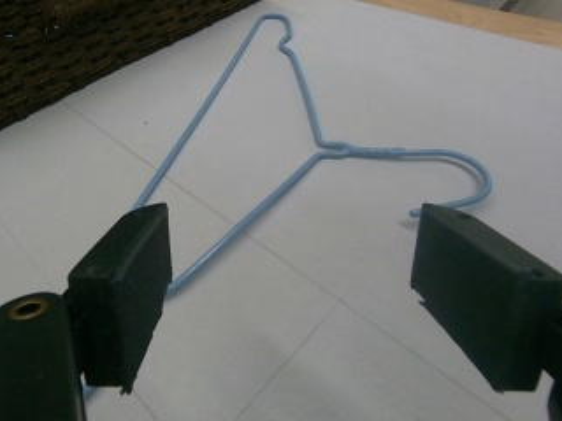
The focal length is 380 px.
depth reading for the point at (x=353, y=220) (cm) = 22
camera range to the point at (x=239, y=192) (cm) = 23
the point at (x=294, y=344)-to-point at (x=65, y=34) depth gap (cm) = 12
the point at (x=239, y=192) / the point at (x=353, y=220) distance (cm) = 7
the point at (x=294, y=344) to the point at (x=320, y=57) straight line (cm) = 26
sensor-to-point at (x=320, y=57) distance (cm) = 34
